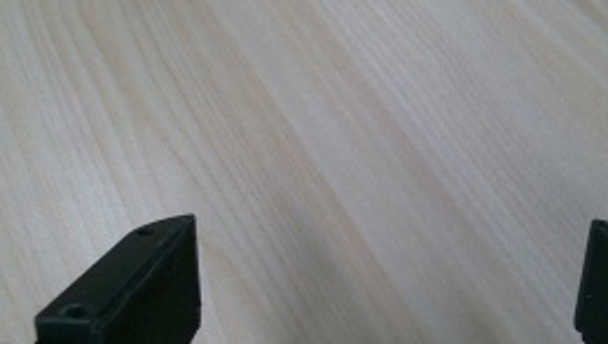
### What depth does the camera see the surface at x=433, y=33 at, in cm? Answer in a sentence.
The surface at x=433, y=33 sits about 16.2cm away.

### Taking depth into account, what's the distance between the surface at x=50, y=183 and the surface at x=108, y=5, in cm? Tell me briefly.
Just about 6.6cm.

### Depth estimate for the surface at x=40, y=80, please. (Unit: cm) Answer in a sentence.
It's 17.8cm away.

### Is the surface at x=108, y=5 in front of the surface at x=134, y=193, as seen from the camera? (yes/no)
no

